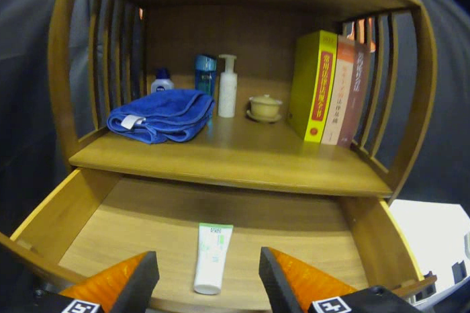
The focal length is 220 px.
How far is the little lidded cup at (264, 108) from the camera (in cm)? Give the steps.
Actual size ≈ 9.4 cm
Opposite edges: (246, 108), (281, 109)
Size in the image = √((281 − 246)² + (109 − 108)²) = 35 px
Depth = focal length × actual size / size in the image = 220 × 9.4 / 35 = 59.1 cm
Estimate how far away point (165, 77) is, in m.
0.573
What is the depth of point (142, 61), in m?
0.556
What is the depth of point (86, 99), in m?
0.857
